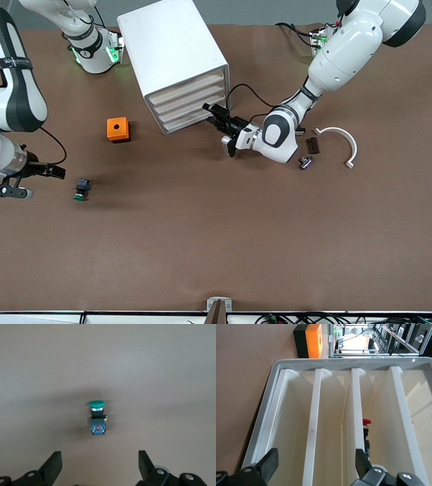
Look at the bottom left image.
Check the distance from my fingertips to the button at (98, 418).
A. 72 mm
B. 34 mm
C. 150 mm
C

